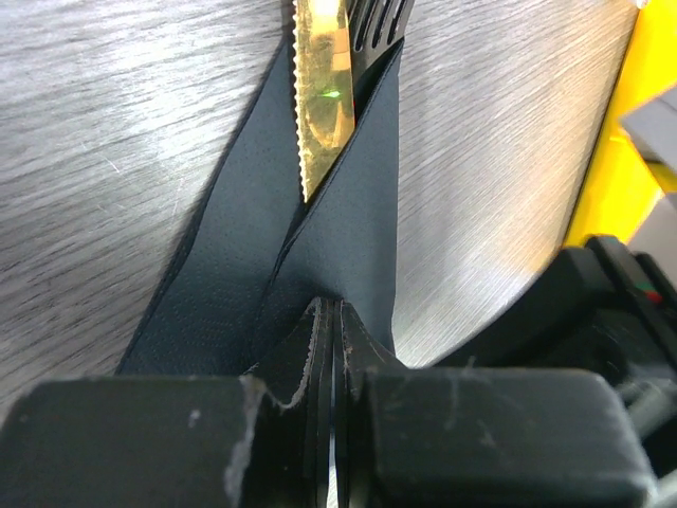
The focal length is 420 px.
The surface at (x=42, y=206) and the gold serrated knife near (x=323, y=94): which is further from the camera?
The gold serrated knife near (x=323, y=94)
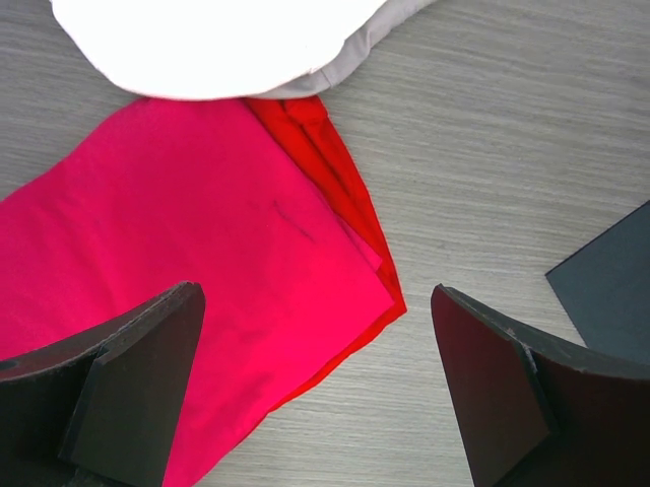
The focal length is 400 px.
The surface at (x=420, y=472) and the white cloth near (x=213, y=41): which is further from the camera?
The surface at (x=420, y=472)
